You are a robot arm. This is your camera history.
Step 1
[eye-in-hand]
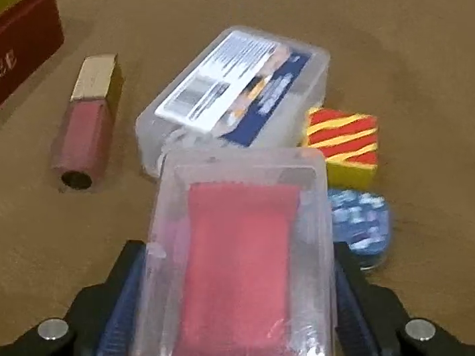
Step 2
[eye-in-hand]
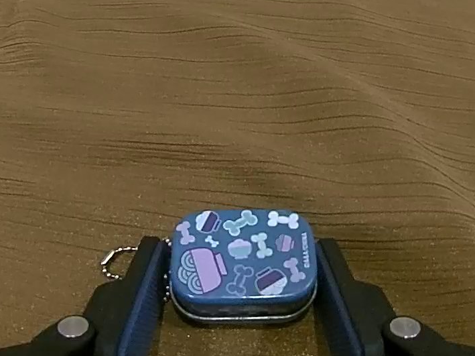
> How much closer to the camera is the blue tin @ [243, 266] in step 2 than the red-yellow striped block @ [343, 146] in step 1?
56 mm
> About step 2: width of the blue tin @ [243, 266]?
~38 mm
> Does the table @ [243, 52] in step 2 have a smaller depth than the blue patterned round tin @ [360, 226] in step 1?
nope
